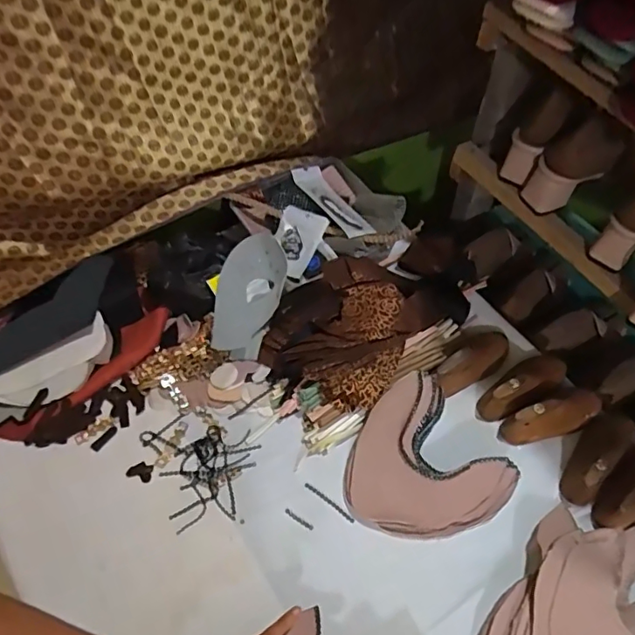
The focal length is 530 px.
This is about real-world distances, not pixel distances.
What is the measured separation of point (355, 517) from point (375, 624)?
11.1 centimetres

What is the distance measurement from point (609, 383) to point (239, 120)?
2.088 ft

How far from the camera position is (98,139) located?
0.696 metres

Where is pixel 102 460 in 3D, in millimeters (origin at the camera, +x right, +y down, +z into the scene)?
(-259, 173, 635)

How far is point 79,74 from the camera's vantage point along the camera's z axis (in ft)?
2.131

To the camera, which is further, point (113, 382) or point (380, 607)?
point (113, 382)

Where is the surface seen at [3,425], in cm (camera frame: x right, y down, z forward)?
(-38.8, 13.4, 65.1)

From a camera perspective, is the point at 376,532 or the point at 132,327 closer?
the point at 376,532

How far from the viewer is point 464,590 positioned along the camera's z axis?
55.8 centimetres

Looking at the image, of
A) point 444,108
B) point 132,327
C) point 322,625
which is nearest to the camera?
point 322,625

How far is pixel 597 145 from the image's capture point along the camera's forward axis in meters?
0.648

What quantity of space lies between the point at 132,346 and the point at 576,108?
0.636 metres

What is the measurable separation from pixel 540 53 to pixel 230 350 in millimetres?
503

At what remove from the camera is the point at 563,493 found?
2.023 ft

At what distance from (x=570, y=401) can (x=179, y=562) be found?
0.500m

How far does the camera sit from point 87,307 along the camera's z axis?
0.705m

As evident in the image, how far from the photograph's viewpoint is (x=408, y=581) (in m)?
0.565

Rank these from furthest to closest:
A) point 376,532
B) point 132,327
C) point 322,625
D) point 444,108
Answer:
1. point 444,108
2. point 132,327
3. point 376,532
4. point 322,625

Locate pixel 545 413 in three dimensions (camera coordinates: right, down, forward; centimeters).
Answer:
(27.2, 11.5, 62.6)

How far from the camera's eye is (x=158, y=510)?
1.980ft

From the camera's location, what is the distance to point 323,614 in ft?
1.784

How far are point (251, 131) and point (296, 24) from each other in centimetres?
15.0

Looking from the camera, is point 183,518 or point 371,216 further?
point 371,216
